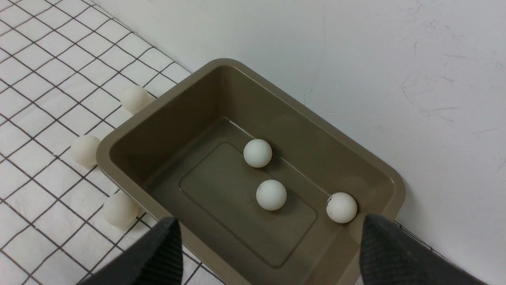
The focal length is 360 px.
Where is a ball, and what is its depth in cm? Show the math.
Pixel: (271, 191)
Edges: (271, 179), (271, 210)
Span in the image = 210 - 179 = 31 px
Physical span ≈ 3.9 cm
Distance = focal length · physical span / span in the image = 360 · 3.9 / 31 = 45.3 cm
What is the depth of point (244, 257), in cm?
44.7
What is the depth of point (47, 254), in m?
0.41
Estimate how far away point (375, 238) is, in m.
0.11
